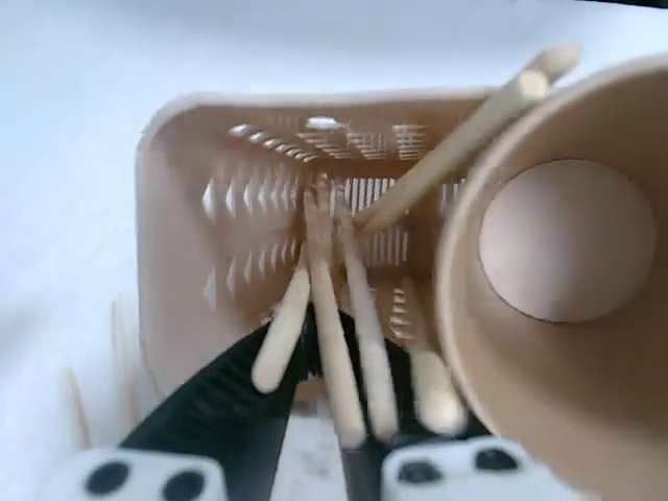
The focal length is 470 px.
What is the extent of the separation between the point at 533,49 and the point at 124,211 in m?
0.299

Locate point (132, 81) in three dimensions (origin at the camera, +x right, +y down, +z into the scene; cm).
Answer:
(-15.4, -12.3, 34.3)

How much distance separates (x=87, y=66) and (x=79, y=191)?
0.110 meters

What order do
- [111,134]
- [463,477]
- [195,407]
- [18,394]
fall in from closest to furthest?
[463,477], [195,407], [18,394], [111,134]

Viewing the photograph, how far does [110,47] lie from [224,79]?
0.328 feet

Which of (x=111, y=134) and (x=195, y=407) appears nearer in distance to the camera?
(x=195, y=407)

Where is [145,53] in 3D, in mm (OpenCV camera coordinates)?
(-148, -147, 353)

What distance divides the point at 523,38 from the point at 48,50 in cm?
35.8

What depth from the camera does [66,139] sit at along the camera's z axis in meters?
0.327

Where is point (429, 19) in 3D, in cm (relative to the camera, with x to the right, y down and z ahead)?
(6.3, -17.0, 34.6)

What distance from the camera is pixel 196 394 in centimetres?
9.5

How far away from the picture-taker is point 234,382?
0.100 m

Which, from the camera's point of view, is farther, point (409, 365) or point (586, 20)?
point (586, 20)

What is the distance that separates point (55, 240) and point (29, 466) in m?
0.131

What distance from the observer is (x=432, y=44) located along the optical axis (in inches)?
13.31

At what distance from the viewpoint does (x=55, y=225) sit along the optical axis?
30.1 cm

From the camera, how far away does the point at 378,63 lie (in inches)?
13.20

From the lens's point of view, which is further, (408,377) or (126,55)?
(126,55)

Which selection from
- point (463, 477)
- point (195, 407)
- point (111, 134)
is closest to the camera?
point (463, 477)

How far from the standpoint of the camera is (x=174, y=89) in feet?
1.110

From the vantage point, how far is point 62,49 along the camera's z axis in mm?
363

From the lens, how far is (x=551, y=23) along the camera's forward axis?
33.8 centimetres

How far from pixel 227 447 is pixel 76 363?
22.6 centimetres
